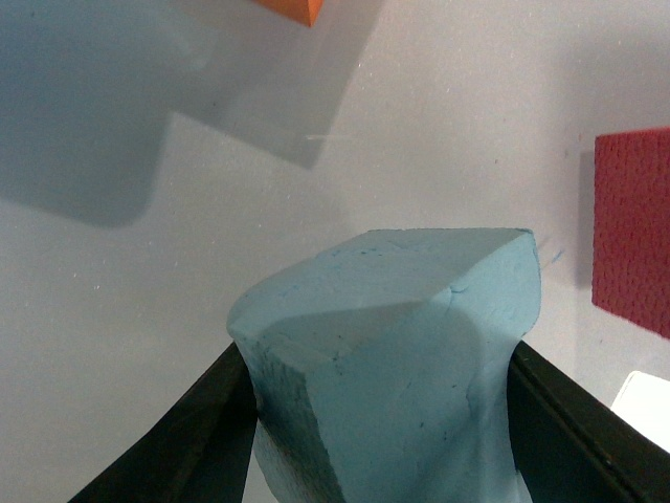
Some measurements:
**Ranking the surface at (36, 240) and the held block at (398, 347) by distance from the camera, which comes out farther?**
the surface at (36, 240)

**What is the depth value of the surface at (187, 274) in m?**
0.144 metres

**The surface at (426, 81) nearer to the lens than the surface at (249, 398)? Answer yes or no.**
no

**Which is at less depth: the surface at (297, 66) or the surface at (242, 372)?**
the surface at (242, 372)

**From this vantage point, how far off is the surface at (639, 475) in m?**
0.059 metres

**Quick check: how far is the held block at (398, 347) from the surface at (242, 372) in m?**
0.030 metres

